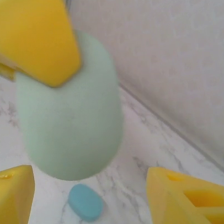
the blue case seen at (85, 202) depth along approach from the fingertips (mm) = 165
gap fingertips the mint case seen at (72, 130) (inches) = 1.1
